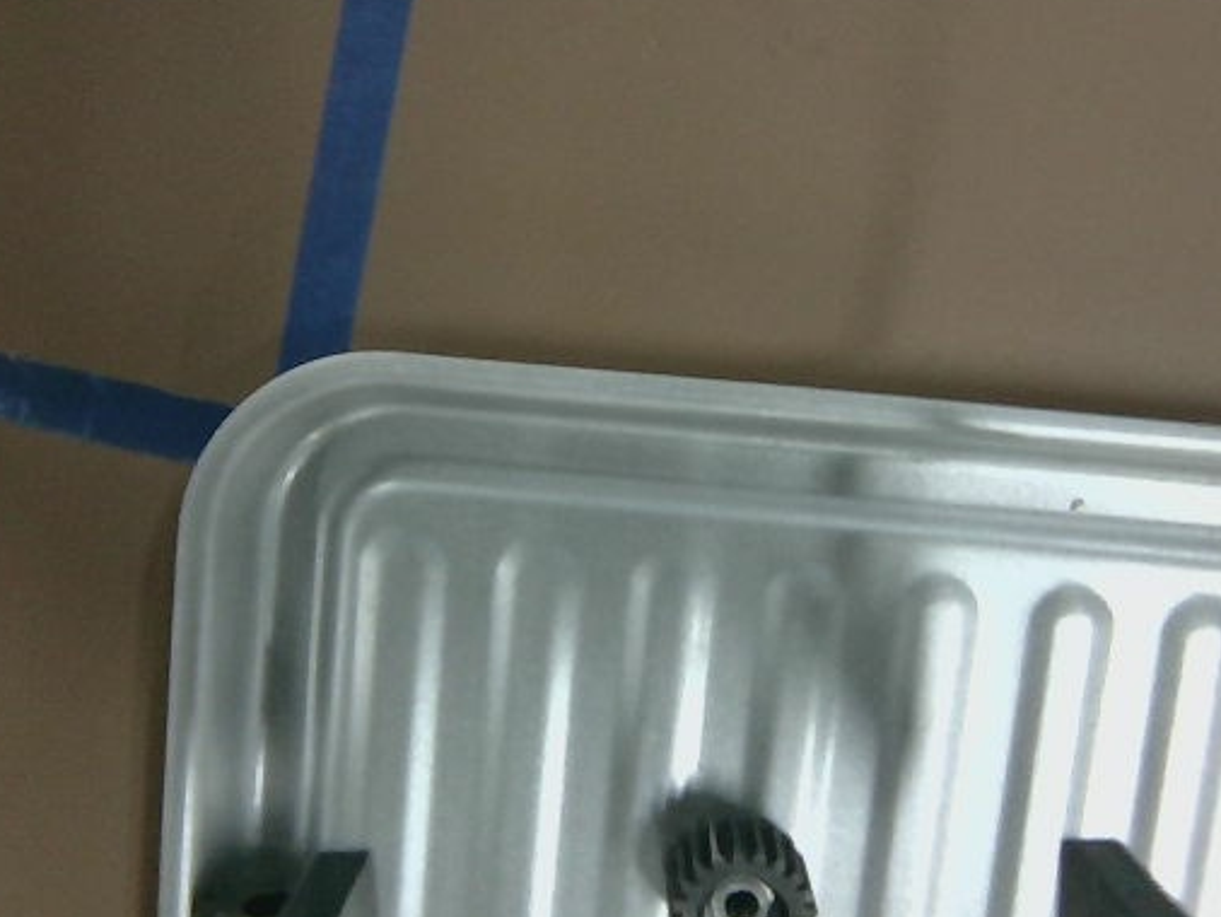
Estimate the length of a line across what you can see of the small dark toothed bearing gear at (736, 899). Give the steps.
Real size ≈ 2.1 cm
Endpoints: (669, 913), (809, 885)
Size in pixels = sqrt((809 - 669)^2 + (913 - 885)^2) = 143 px
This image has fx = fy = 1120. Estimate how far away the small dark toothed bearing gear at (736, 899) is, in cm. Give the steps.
Distance from the camera = focal length * real size / size in pixels = 1120 * 2.1 / 143 = 16.4 cm
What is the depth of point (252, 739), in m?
0.168
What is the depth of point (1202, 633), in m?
0.170
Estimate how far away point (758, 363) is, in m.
0.167
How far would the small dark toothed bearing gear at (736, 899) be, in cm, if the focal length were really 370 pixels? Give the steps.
Distance from the camera = focal length * real size / size in pixels = 370 * 2.1 / 143 = 5.4 cm
